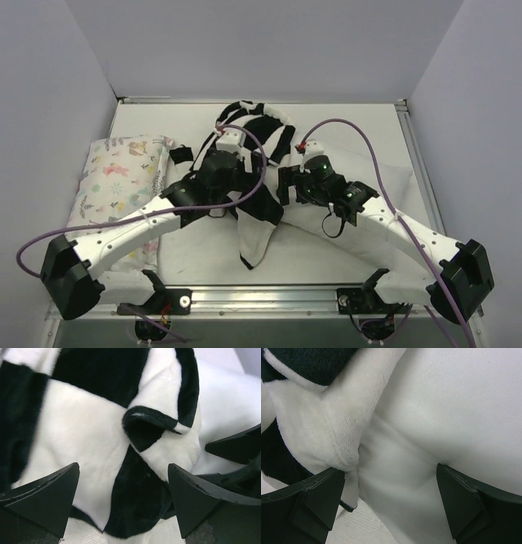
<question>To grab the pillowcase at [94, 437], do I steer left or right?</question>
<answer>That's left.</answer>
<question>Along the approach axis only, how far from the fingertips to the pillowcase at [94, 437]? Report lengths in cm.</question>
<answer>Approximately 3.9 cm.</answer>
